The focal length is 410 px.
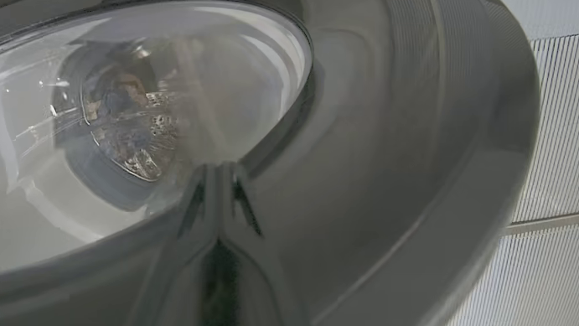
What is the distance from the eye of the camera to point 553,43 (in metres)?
1.33

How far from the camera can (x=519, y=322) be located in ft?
6.63

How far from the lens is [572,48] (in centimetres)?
134.8

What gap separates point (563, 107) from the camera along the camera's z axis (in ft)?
4.80
